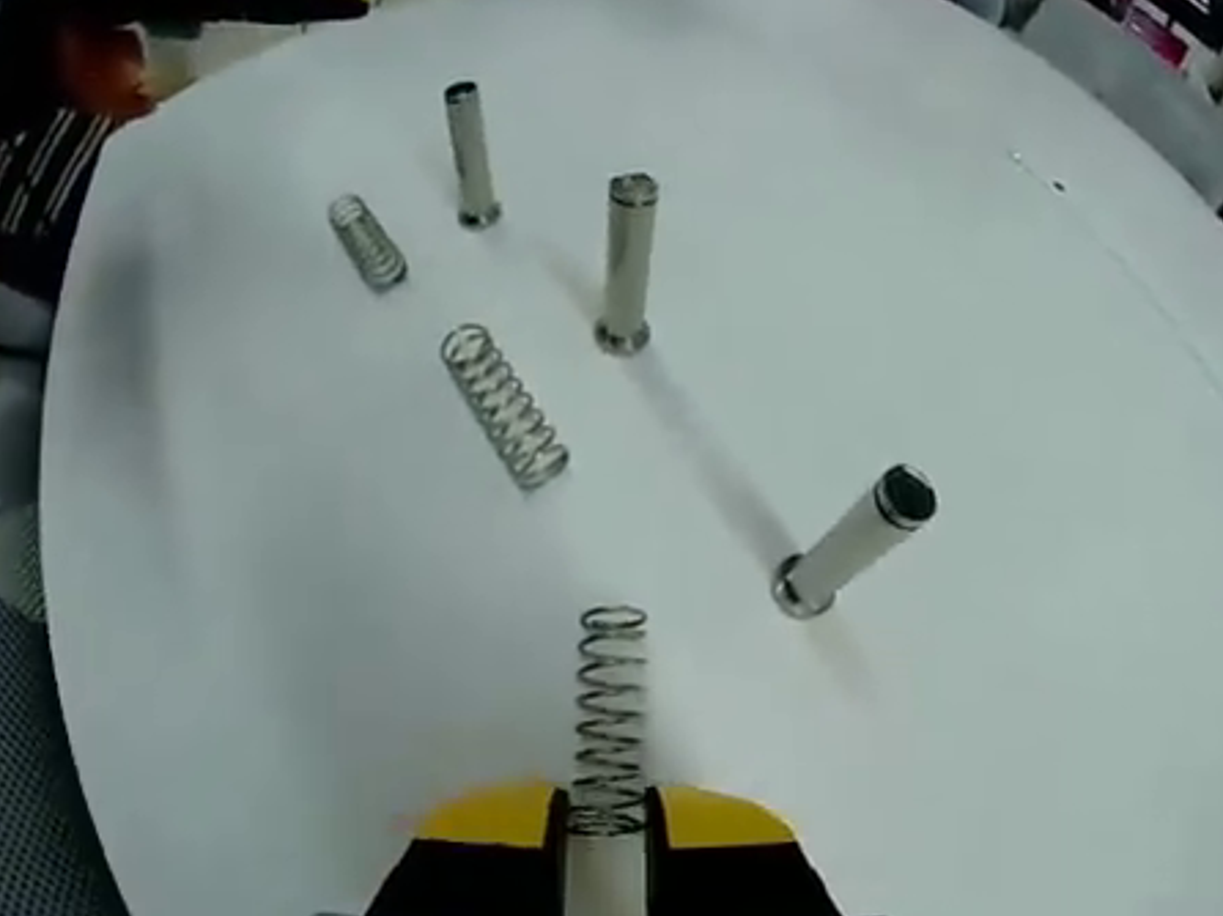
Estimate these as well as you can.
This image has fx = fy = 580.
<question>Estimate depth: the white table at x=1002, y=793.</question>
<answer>11.8 centimeters</answer>
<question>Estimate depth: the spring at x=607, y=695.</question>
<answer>13.2 centimeters</answer>
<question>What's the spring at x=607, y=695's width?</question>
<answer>1.6 centimeters</answer>
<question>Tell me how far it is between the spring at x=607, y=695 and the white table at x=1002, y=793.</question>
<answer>11.5 centimeters</answer>
